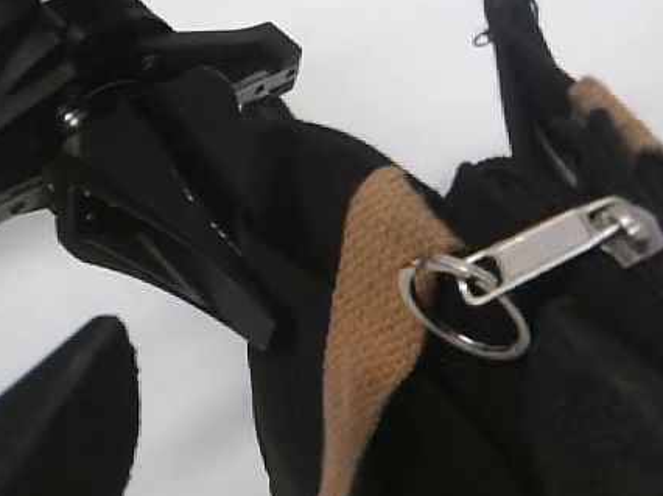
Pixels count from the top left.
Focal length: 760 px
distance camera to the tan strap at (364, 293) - 6in
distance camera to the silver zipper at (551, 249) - 5in
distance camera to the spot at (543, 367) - 4in
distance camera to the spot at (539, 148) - 6in
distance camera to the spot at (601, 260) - 5in
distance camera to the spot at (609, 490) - 4in
